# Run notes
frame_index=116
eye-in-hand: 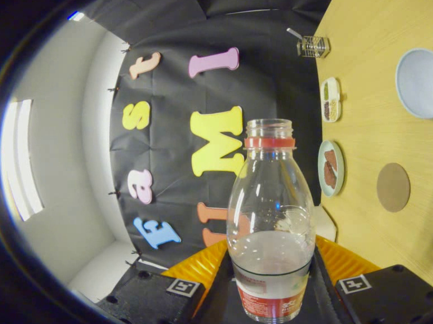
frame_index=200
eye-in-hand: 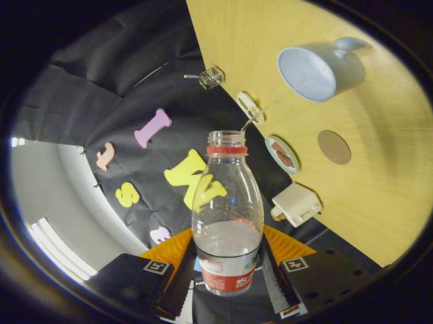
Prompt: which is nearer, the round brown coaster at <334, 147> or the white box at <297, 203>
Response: The round brown coaster.

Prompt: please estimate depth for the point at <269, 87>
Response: 0.346 metres.

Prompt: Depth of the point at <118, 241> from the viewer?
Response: 1.208 metres.

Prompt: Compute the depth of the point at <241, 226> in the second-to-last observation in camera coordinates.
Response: 0.100 metres.

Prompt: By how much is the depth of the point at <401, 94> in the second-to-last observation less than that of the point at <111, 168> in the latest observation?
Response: 0.896 metres.

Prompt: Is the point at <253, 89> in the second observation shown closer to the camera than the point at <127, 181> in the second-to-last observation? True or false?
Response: True.

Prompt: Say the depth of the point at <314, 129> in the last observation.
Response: 0.293 metres.

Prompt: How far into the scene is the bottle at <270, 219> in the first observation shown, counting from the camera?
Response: 0.093 metres.

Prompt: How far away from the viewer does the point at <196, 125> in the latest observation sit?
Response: 0.812 metres.

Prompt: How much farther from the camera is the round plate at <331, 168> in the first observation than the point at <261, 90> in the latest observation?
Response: 0.064 metres.

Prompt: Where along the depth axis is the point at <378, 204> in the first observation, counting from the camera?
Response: 0.245 metres.

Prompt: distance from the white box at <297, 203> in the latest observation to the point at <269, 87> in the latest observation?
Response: 0.475 metres.

